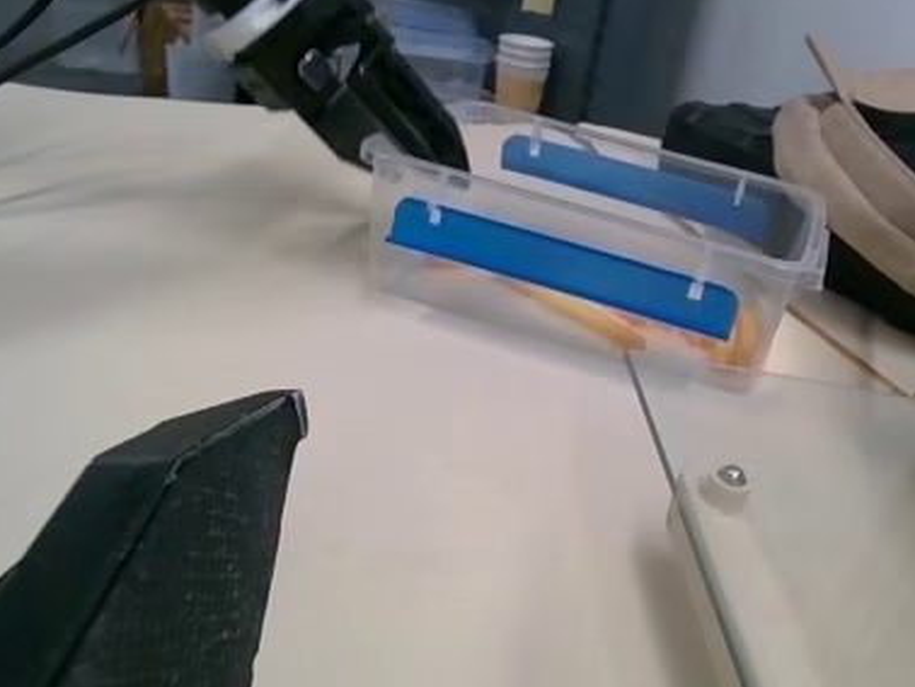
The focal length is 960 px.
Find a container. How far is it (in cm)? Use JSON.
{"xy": [599, 240], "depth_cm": 38.3}
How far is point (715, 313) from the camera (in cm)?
38.8
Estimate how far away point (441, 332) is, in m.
0.427
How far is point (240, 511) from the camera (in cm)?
8.3
